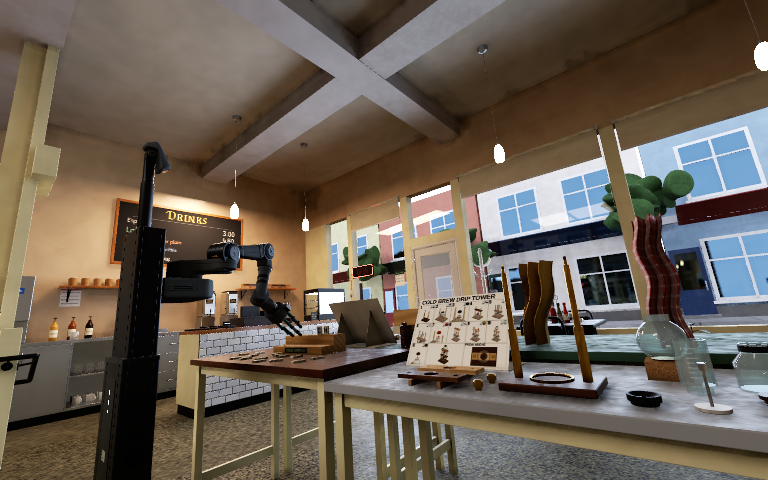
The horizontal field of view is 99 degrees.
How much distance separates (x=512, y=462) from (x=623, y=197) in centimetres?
329.3

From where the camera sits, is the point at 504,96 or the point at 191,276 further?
the point at 504,96

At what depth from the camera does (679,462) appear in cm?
58.0

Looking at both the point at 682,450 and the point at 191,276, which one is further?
the point at 191,276

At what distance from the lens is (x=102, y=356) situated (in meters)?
4.685

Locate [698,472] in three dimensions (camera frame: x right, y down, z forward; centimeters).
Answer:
(169.9, 125.6, 178.6)

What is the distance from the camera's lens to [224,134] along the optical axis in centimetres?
535.9

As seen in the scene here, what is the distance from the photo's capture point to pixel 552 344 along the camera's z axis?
1388mm

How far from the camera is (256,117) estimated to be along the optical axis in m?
4.978

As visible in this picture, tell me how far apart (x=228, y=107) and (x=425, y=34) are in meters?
2.958

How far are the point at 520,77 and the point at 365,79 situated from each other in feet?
7.186

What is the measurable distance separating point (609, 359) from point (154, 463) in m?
3.062

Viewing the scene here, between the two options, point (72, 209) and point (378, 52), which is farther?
point (72, 209)

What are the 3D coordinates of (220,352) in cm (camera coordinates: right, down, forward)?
(-189.0, 130.1, 382.3)

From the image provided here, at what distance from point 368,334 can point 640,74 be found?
4.479 meters

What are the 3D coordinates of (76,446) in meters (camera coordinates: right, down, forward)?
(-2.743, 1.842, 2.950)

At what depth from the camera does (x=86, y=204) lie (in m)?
4.893

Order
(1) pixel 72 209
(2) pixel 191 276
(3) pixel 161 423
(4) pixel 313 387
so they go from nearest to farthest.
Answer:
(4) pixel 313 387 < (2) pixel 191 276 < (3) pixel 161 423 < (1) pixel 72 209

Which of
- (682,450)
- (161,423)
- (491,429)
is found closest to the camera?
(682,450)

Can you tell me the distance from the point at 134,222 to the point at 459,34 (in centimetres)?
548.4

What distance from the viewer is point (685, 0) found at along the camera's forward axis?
138.45 inches

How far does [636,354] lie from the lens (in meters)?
1.045

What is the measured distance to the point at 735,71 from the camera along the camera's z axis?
11.094 feet
